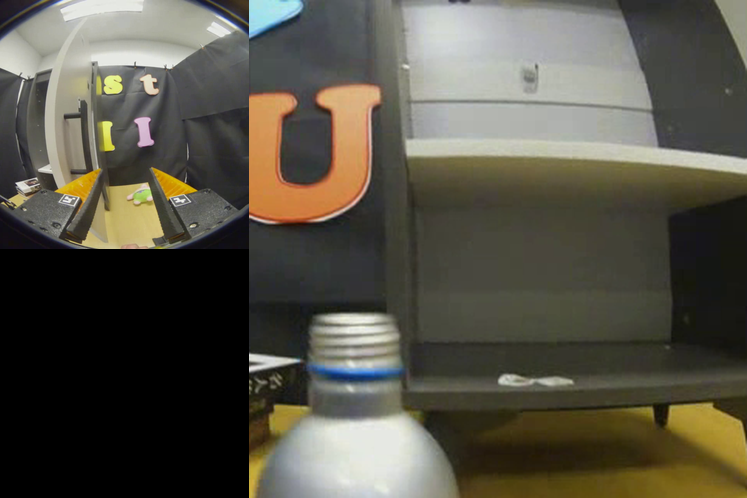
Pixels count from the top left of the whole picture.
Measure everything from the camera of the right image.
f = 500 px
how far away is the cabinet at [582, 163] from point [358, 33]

roughly 70.5 cm

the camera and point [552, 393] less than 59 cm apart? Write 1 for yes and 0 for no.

1

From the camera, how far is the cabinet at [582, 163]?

roughly 37.0 cm

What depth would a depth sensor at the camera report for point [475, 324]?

roughly 60.4 cm

